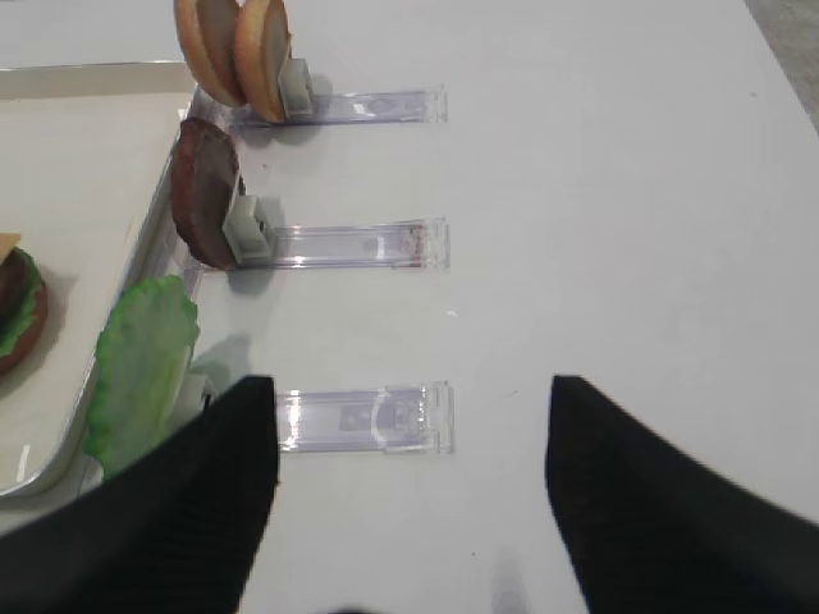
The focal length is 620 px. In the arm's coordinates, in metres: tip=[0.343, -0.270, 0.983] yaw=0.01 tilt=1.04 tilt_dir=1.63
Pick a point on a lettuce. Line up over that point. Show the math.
Lettuce: pixel (147, 371)
Going straight down, the gripper lands at: (441, 606)
Gap right in the image ~ -0.115 m
Gap up in the image ~ 0.074 m
Image right, in the arm's axes = (cos(yaw), sin(yaw)) = (cos(0.01), sin(0.01)) = (1.000, 0.010)
Image up, in the arm's axes = (-sin(yaw), cos(yaw)) = (-0.010, 1.000)
Move = gap right * image right + gap up * image up = -0.115 * (1.000, 0.010) + 0.074 * (-0.010, 1.000) = (-0.116, 0.073) m
Goal = tip + move = (0.343, -0.270) + (-0.116, 0.073) = (0.227, -0.197) m
Length of the move = sqrt((-0.116)**2 + 0.073**2) = 0.137 m
Lined up to begin with (within 0.02 m)? 0.137 >= 0.02, so no
